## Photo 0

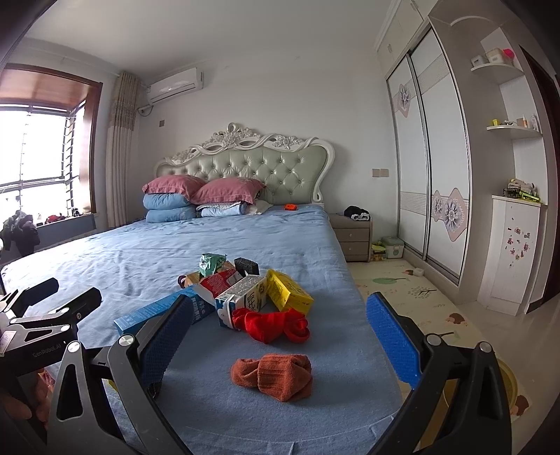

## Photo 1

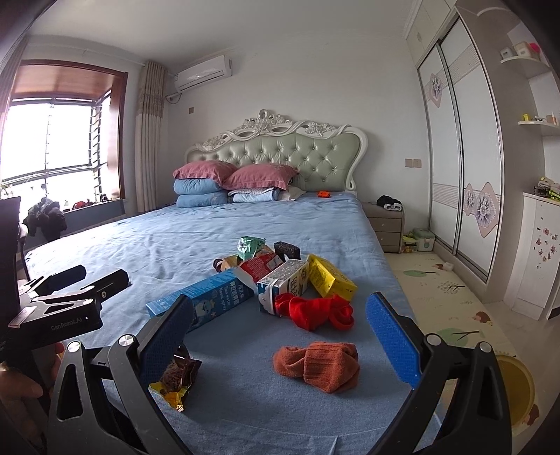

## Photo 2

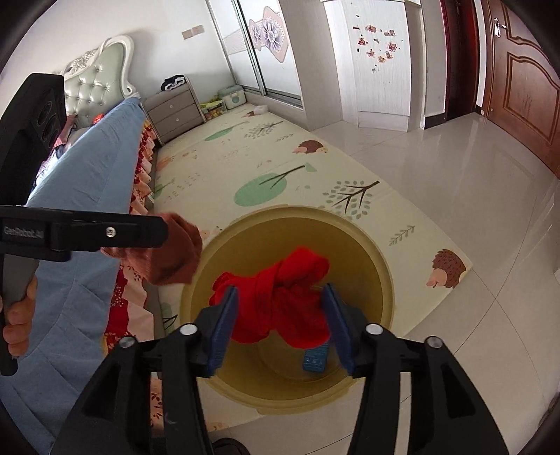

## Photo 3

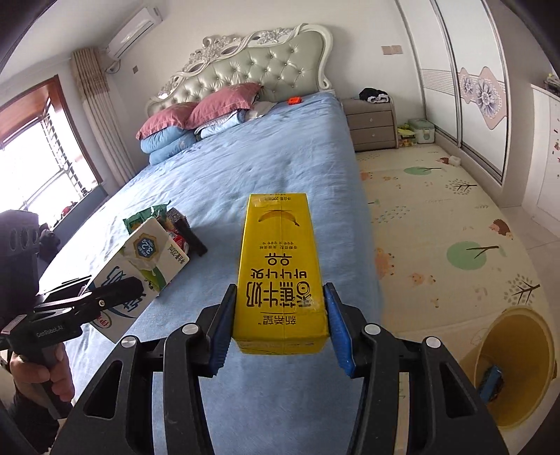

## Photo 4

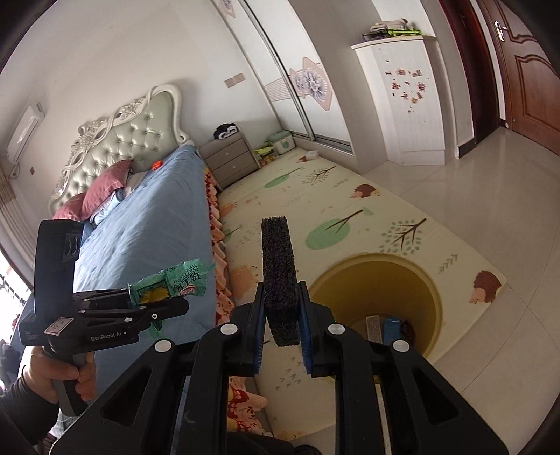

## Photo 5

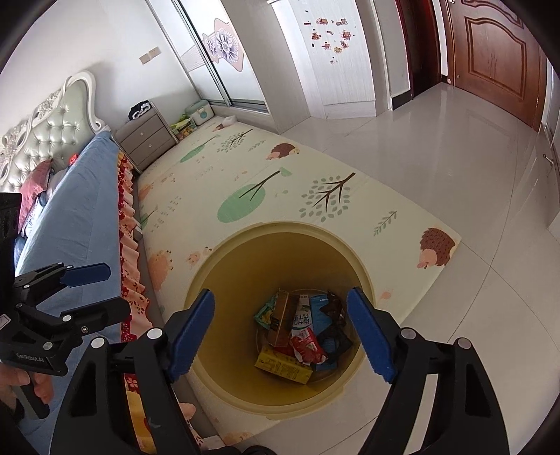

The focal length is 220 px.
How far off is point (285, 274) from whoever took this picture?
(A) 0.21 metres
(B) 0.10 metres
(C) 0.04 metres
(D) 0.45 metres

(D) 0.45 metres

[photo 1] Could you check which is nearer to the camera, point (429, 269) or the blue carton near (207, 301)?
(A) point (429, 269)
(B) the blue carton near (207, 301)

(B) the blue carton near (207, 301)

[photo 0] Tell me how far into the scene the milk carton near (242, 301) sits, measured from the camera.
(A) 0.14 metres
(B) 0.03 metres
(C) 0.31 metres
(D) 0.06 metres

(C) 0.31 metres

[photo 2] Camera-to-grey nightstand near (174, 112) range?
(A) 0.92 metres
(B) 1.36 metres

(B) 1.36 metres

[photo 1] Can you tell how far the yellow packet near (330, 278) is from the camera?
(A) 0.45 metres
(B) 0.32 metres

(B) 0.32 metres

